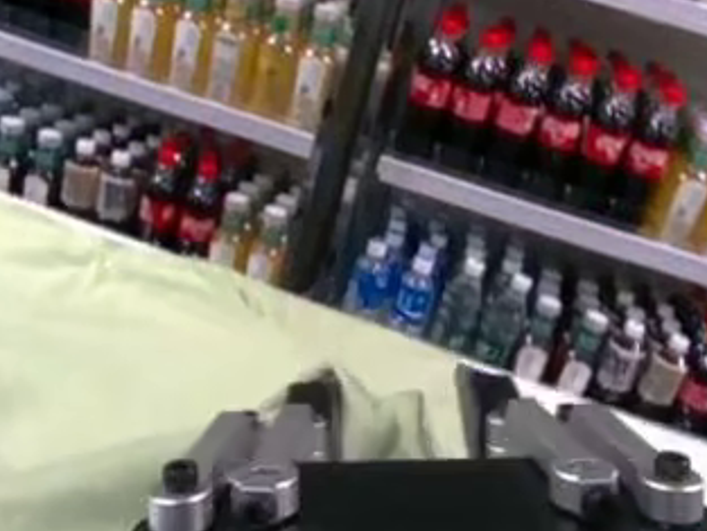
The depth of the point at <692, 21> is 105 cm.
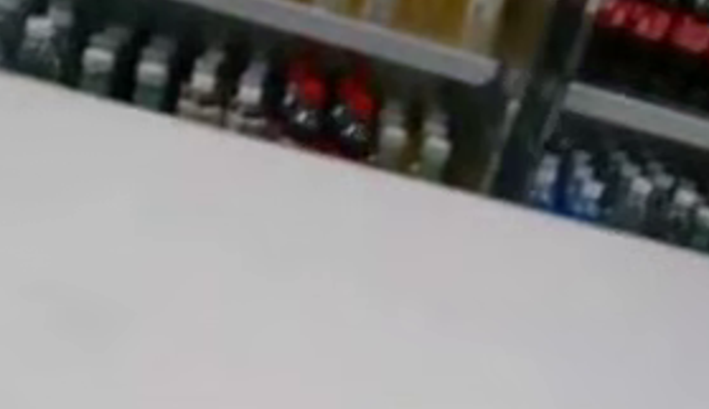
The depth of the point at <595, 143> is 150 cm.
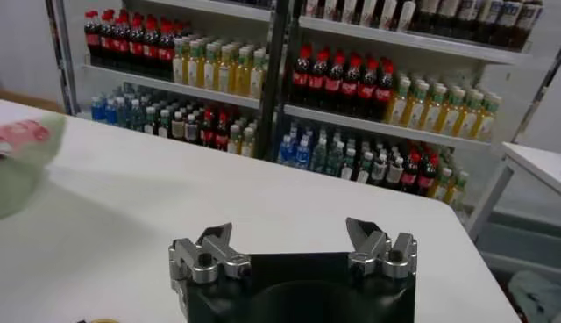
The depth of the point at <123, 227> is 38 cm.
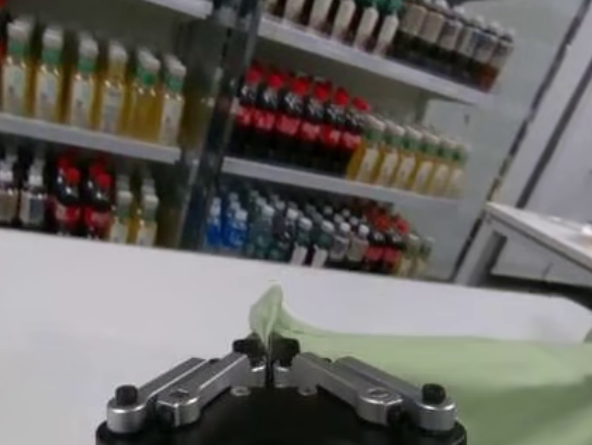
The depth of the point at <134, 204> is 123 cm.
